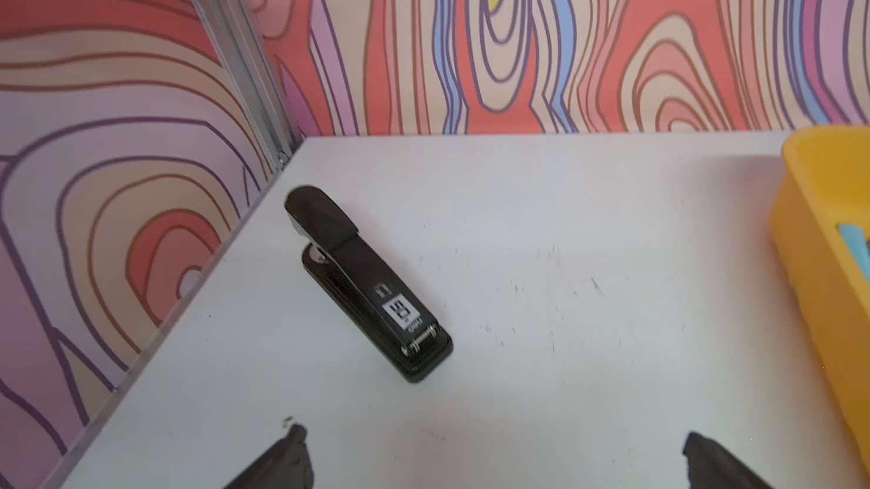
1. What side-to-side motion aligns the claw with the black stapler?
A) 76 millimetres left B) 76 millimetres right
A) 76 millimetres left
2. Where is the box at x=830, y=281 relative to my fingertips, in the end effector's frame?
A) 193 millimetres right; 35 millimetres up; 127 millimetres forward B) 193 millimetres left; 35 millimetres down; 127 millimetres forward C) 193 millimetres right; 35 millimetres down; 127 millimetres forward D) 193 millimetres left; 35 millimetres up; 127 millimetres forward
C) 193 millimetres right; 35 millimetres down; 127 millimetres forward
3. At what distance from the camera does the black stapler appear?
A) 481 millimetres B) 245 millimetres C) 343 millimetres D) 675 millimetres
B) 245 millimetres
